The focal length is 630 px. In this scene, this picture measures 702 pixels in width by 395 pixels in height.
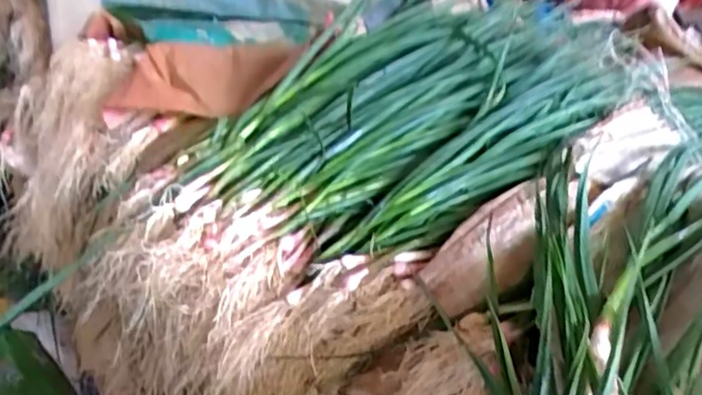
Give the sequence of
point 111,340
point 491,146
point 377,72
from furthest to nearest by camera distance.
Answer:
point 111,340, point 377,72, point 491,146

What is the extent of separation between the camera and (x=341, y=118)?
0.66 meters

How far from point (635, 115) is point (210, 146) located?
1.531 ft

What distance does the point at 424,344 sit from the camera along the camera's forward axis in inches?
19.64

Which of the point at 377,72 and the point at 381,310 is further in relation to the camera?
the point at 377,72

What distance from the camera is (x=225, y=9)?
1.06 m

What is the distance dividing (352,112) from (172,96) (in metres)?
0.25

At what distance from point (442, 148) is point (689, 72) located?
61.1 cm

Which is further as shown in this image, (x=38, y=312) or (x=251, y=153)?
(x=38, y=312)

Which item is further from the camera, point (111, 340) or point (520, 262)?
point (111, 340)

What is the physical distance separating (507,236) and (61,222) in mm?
595

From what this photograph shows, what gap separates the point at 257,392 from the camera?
0.56m

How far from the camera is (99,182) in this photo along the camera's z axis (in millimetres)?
737

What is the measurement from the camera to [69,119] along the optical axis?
0.85 metres

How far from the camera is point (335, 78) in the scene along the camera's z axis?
2.230 feet

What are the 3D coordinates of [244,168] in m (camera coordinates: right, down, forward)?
(-0.108, -0.029, 0.644)

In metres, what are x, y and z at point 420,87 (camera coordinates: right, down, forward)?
(0.074, -0.116, 0.668)

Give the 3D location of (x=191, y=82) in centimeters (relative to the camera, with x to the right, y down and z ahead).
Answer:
(-21.1, -15.2, 83.1)

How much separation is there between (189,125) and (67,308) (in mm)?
488

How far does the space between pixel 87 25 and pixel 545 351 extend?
0.96 meters

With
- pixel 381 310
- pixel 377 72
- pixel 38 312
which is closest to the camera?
pixel 381 310

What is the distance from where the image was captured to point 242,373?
52.8 centimetres

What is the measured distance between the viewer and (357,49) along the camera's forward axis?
2.429ft
